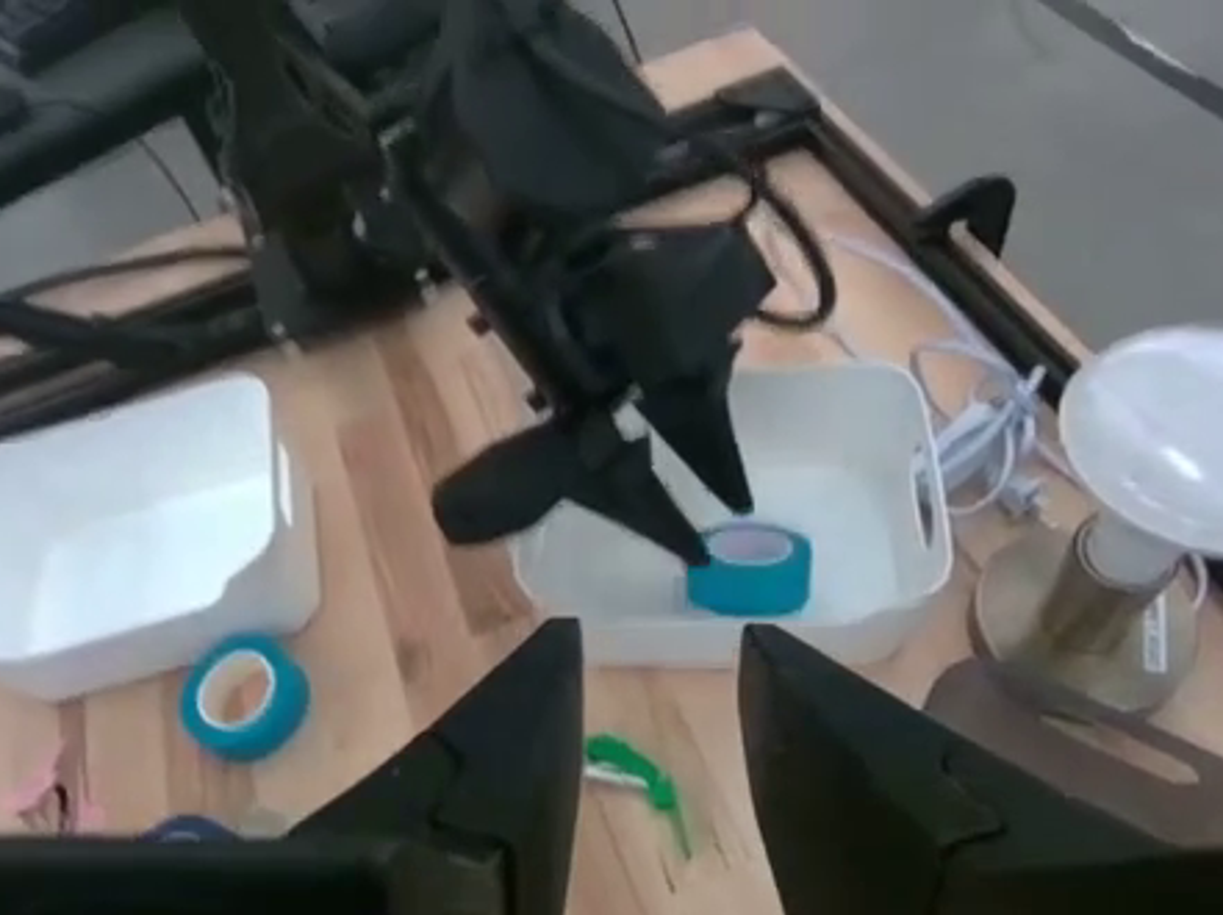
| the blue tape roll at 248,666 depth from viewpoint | 0.49 m |
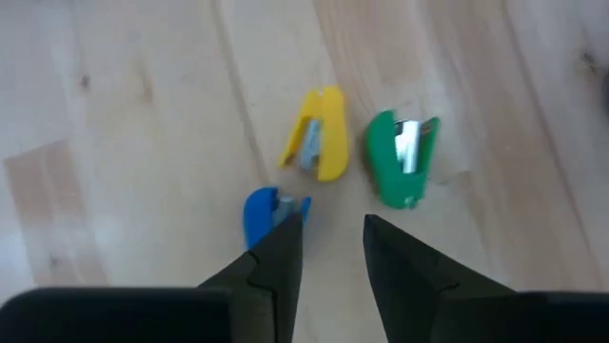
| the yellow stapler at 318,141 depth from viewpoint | 0.13 m |
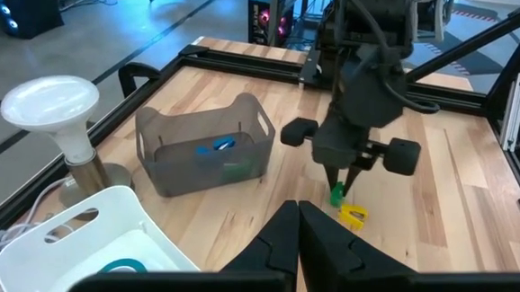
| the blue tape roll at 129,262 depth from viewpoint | 0.33 m |
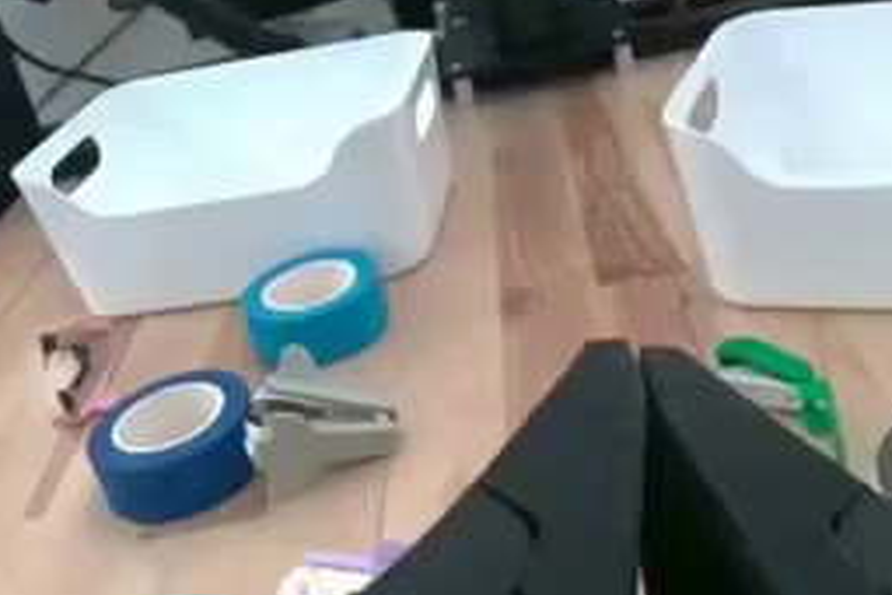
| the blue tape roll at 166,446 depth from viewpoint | 0.41 m |
